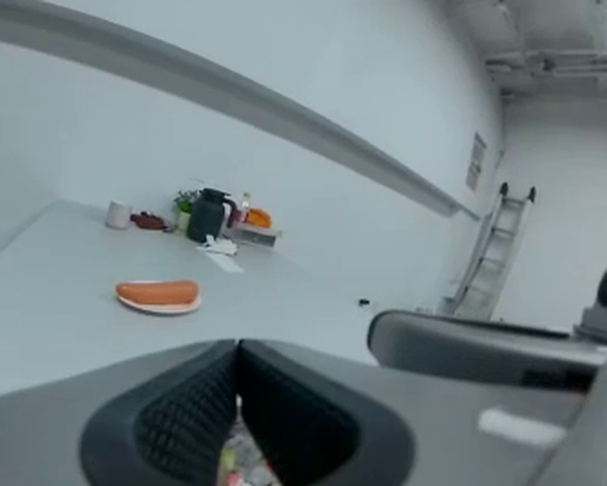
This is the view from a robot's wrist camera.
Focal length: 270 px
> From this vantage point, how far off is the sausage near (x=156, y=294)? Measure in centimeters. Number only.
45.2
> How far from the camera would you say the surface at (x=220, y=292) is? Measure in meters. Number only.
0.648
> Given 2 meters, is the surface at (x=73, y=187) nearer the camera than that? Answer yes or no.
yes
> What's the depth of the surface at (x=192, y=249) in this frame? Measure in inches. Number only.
35.4
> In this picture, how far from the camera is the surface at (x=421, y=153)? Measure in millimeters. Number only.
1967
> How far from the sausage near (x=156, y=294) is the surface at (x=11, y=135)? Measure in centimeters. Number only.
94.9
